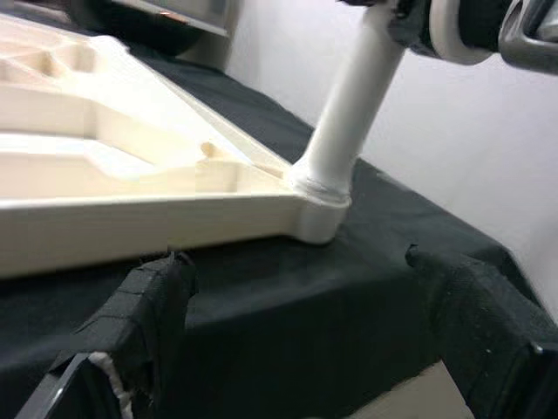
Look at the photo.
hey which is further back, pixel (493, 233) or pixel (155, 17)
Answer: Pixel (155, 17).
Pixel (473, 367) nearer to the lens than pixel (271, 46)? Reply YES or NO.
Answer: YES.
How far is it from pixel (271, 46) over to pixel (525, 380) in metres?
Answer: 0.886 m.
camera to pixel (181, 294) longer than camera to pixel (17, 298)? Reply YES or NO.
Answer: NO.
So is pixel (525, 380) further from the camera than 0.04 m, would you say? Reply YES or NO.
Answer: YES.
